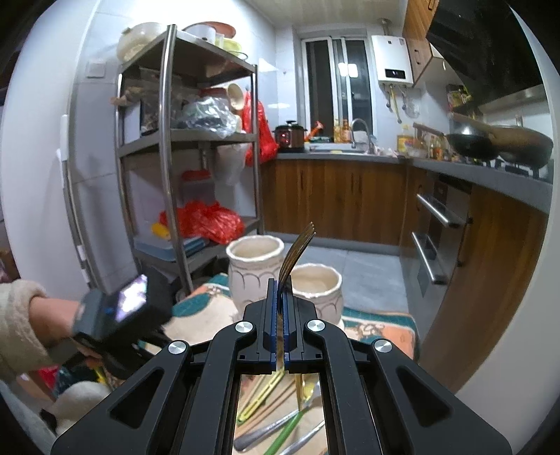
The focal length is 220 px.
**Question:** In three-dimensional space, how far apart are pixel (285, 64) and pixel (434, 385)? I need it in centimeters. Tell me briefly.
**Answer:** Around 245.1 centimetres.

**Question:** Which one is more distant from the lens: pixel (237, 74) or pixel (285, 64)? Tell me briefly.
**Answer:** Pixel (285, 64), by depth.

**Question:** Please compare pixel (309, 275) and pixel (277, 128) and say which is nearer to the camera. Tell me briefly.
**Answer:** The closer one is pixel (309, 275).

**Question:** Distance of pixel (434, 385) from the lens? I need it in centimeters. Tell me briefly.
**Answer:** Close to 4.0 centimetres.

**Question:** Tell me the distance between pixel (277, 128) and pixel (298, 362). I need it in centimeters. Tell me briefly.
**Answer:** It comes to 191.8 centimetres.

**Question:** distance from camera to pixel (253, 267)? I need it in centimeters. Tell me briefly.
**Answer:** Maybe 27.3 centimetres.

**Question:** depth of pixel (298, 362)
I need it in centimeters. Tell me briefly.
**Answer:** The camera is 6.7 centimetres from pixel (298, 362).

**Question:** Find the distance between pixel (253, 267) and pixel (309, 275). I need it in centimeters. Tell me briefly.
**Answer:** Roughly 8.7 centimetres in a straight line.

